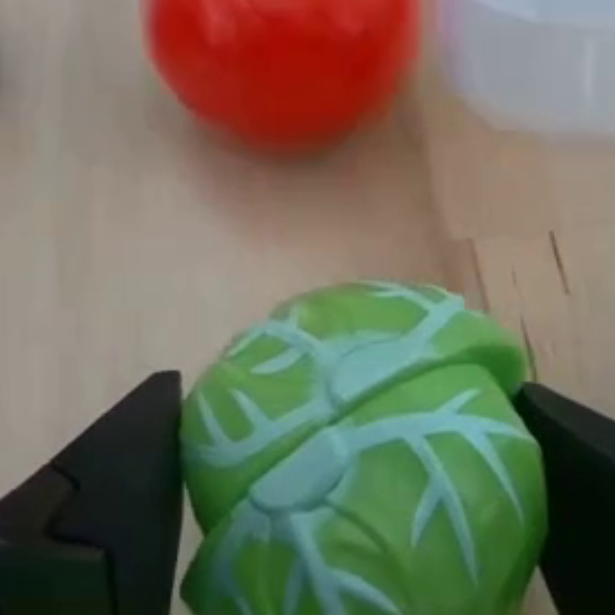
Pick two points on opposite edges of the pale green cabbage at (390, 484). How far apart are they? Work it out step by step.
Real size ≈ 4.2 cm
Edges: (187, 484), (544, 484)
Size in the image = 544 − 187 = 357 px
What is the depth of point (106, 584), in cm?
6.2
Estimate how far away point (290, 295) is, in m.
0.148
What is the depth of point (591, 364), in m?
0.139
